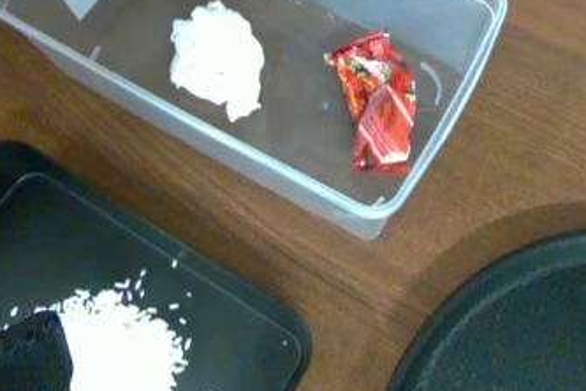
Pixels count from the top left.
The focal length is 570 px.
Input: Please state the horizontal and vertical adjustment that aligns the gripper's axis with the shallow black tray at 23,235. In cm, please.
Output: You'd move 23.3 centimeters to the left and 16.7 centimeters down.
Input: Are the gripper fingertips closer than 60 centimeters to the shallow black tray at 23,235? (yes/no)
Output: Yes.
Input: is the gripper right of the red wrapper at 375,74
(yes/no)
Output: No.
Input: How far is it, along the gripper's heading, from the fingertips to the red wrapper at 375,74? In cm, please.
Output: Looks like 33.3 centimeters.
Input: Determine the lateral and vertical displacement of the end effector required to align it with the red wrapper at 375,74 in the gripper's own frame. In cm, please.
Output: In the end effector's frame, pointing the fingers straight at the red wrapper at 375,74 calls for a shift of 1.7 centimeters to the right and 7.4 centimeters down.
